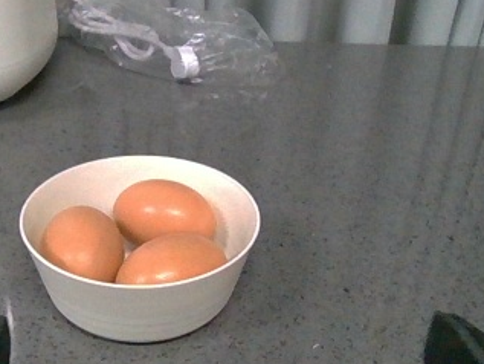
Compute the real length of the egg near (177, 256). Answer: 0.049 m.
